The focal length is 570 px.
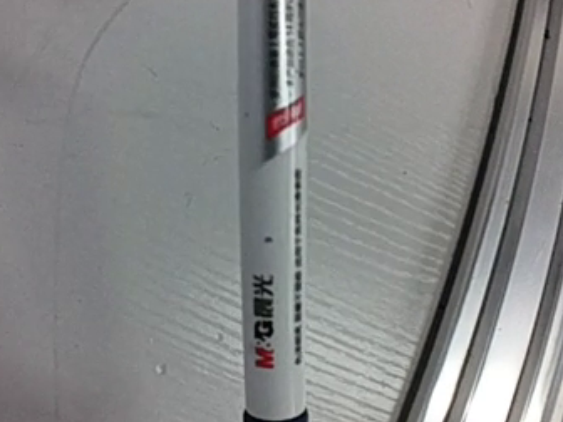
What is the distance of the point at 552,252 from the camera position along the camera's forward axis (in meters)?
0.238

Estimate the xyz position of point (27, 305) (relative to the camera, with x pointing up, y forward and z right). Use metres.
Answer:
(-0.034, 0.185, -0.089)

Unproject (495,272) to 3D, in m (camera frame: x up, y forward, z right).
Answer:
(-0.027, 0.231, 0.091)

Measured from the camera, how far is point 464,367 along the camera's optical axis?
219 millimetres

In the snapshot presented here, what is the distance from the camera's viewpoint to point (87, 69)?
207mm

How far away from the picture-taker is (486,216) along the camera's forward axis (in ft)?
0.771

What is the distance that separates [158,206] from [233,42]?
7.5cm

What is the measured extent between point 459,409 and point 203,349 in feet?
0.342

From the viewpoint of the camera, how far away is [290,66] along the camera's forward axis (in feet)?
0.267

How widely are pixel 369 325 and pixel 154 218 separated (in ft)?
0.301

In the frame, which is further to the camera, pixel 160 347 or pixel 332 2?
pixel 332 2

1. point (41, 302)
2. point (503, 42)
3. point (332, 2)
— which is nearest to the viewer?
point (41, 302)

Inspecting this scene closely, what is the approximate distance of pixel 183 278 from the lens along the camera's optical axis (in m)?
0.202

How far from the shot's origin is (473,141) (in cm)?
25.0

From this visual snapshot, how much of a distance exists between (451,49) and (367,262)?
113mm

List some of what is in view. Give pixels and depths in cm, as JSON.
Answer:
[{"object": "white marker", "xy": [273, 124], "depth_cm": 8.1}, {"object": "rail", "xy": [550, 293], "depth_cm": 23.4}]

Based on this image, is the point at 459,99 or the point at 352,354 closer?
the point at 352,354

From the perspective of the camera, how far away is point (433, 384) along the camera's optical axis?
21.3cm
